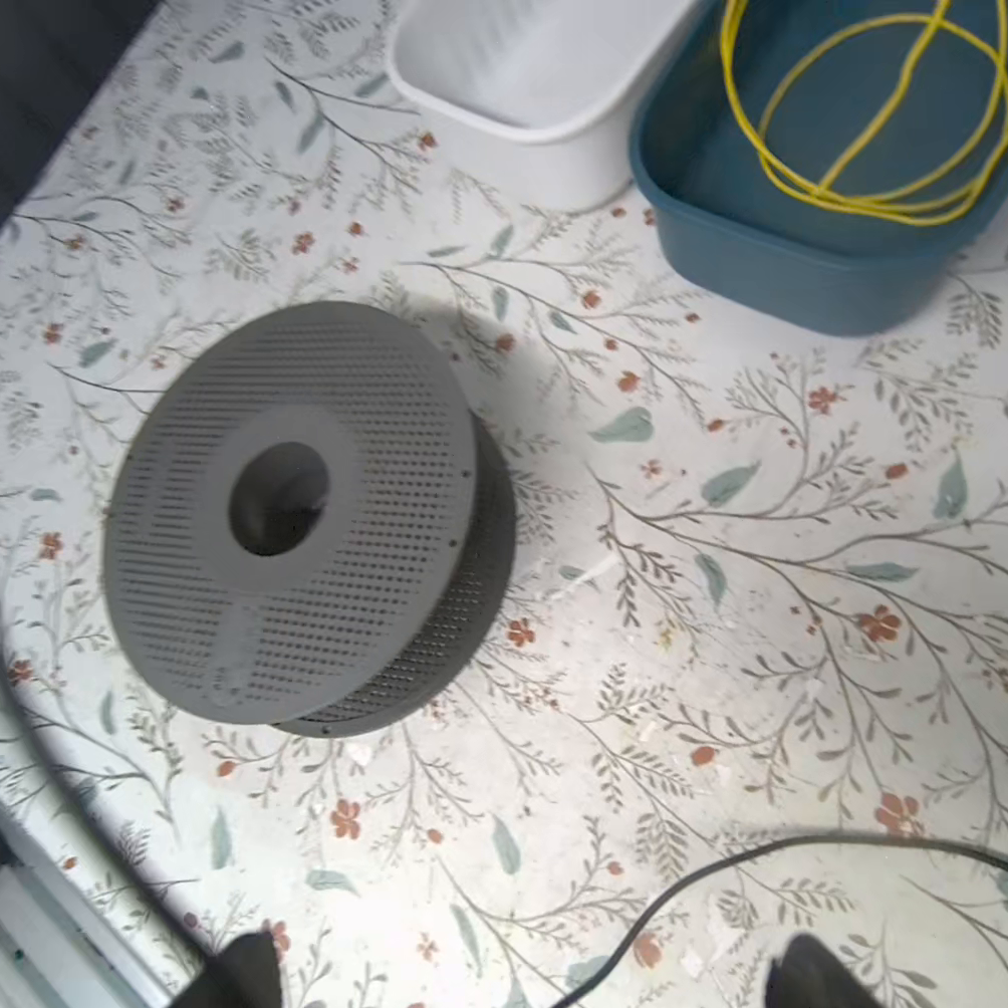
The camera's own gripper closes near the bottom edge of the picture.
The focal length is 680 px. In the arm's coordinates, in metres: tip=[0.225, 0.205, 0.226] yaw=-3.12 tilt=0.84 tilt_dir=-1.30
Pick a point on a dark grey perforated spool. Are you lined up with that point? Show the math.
Dark grey perforated spool: at (310, 558)
Where the gripper would land if it went straight down: (653, 880)
Gap right in the picture ≈ -0.136 m
Gap up in the picture ≈ 0.130 m
Picture right, in the arm's axes = (cos(yaw), sin(yaw)) = (cos(-3.12), sin(-3.12)) = (-1.000, -0.022)
Picture up, in the arm's axes = (-sin(yaw), cos(yaw)) = (0.022, -1.000)
Move = gap right * picture right + gap up * picture up = -0.136 * (-1.000, -0.022) + 0.130 * (0.022, -1.000) = (0.139, -0.127) m
Target = tip + move = (0.225, 0.205) + (0.139, -0.127) = (0.364, 0.078) m
Length of the move = sqrt(0.139^2 + (-0.127)^2) = 0.188 m
Lined up (within 0.02 m)? 0.188 >= 0.02, so no
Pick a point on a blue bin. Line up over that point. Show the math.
Blue bin: at (825, 269)
Where the gripper would land if it went straight down: (653, 880)
Gap right in the picture ≈ 0.094 m
Gap up in the picture ≈ 0.224 m
Picture right, in the arm's axes = (cos(yaw), sin(yaw)) = (cos(-3.12), sin(-3.12)) = (-1.000, -0.022)
Picture up, in the arm's axes = (-sin(yaw), cos(yaw)) = (0.022, -1.000)
Move = gap right * picture right + gap up * picture up = 0.094 * (-1.000, -0.022) + 0.224 * (0.022, -1.000) = (-0.089, -0.226) m
Target = tip + move = (0.225, 0.205) + (-0.089, -0.226) = (0.136, -0.021) m
Length of the move = sqrt((-0.089)^2 + (-0.226)^2) = 0.243 m
Lined up already (within 0.02 m)? 0.243 >= 0.02, so no
